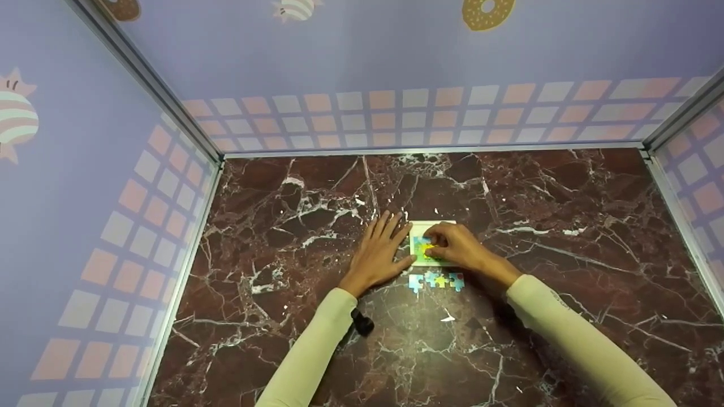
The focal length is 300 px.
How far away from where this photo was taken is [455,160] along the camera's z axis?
2.586 ft

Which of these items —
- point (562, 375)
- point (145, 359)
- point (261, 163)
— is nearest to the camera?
point (562, 375)

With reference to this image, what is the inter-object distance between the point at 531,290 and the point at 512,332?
13.4 centimetres

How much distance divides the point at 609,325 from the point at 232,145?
39.56 inches

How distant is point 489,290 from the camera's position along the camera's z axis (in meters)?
0.626

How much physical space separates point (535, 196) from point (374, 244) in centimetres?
41.4

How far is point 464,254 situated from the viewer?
1.896ft

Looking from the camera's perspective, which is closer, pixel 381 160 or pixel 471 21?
pixel 471 21

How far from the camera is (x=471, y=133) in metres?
0.793

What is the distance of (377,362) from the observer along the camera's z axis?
58.1cm

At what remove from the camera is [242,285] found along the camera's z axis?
0.678 m

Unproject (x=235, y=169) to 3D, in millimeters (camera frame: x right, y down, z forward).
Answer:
(-368, -113, 841)

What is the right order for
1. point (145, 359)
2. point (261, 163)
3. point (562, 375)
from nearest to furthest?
point (562, 375)
point (145, 359)
point (261, 163)

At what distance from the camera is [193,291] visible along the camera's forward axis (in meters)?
0.679

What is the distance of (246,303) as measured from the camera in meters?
0.657

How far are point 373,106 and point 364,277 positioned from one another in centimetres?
40.7

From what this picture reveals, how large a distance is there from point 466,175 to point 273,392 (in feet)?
2.071

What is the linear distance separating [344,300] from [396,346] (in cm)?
14.5

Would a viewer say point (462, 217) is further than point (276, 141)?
No

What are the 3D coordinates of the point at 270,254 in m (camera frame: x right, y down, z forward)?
(-0.226, 0.107, 0.711)

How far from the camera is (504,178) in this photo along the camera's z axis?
75.0 centimetres

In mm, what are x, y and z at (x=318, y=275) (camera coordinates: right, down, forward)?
(-105, 150, 673)
